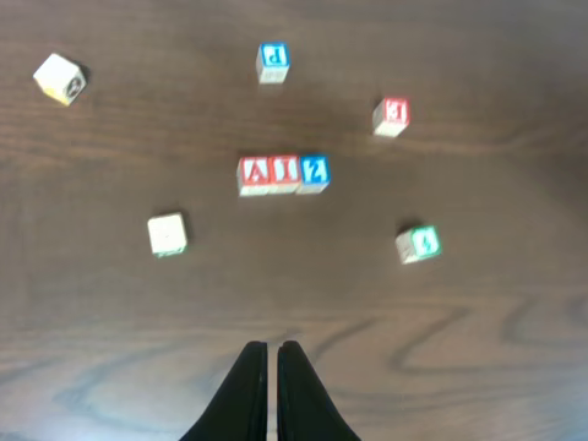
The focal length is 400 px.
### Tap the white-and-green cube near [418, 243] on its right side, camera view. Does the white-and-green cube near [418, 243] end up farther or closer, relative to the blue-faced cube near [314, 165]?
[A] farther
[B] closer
[B] closer

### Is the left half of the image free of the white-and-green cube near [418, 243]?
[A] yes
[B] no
[A] yes

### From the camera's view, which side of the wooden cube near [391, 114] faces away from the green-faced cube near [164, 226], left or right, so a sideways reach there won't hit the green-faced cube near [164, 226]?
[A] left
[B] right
[B] right

